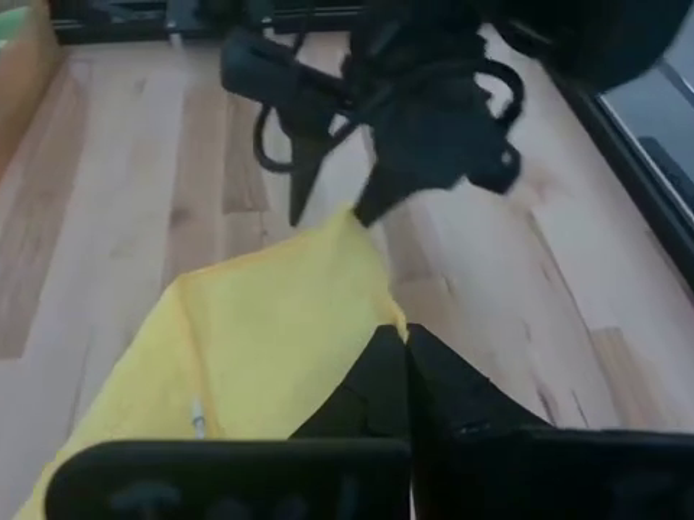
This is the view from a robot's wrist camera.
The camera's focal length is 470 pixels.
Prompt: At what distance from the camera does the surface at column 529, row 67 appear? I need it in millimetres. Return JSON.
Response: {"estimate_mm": 538}

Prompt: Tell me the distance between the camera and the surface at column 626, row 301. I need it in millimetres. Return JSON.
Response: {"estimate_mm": 350}

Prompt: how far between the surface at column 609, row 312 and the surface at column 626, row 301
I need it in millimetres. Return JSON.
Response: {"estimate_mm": 20}

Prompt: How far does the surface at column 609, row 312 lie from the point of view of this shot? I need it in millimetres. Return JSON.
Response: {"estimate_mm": 344}

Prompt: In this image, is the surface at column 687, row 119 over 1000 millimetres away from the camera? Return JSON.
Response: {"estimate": true}

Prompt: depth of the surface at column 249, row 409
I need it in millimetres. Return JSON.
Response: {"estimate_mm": 290}

